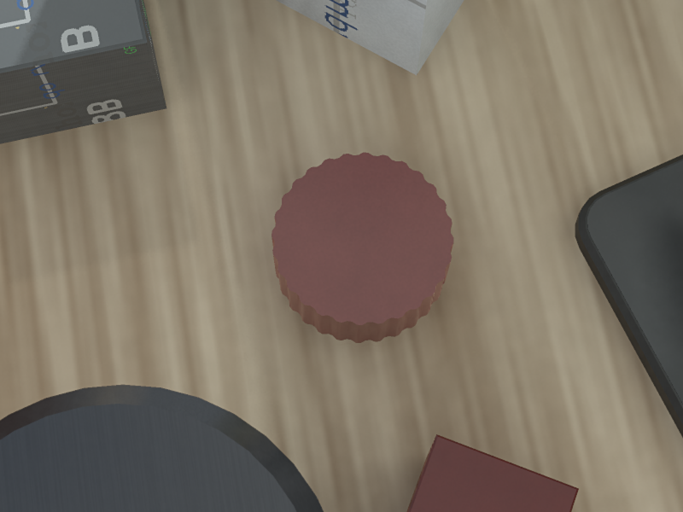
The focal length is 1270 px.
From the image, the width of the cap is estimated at 4.4 cm.
